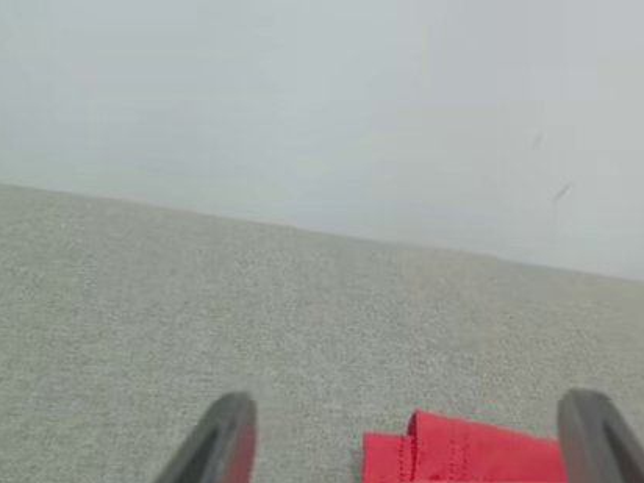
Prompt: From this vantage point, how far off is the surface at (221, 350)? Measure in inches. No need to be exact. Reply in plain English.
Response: The surface at (221, 350) appears at a camera distance of 12 inches.

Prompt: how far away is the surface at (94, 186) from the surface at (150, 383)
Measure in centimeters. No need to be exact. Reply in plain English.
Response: The surface at (94, 186) lies at a distance from the surface at (150, 383) of about 36 centimeters.

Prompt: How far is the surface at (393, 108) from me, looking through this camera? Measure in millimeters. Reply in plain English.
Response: In camera coordinates, the surface at (393, 108) has a depth of 583 millimeters.

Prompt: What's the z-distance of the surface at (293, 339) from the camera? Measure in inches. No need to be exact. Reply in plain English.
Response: Along the camera's viewing axis, the surface at (293, 339) is 12 inches out.

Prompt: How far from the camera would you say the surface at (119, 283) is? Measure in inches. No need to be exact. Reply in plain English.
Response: Looking through the camera, the surface at (119, 283) is about 13 inches away.

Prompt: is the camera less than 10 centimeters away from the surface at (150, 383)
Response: no

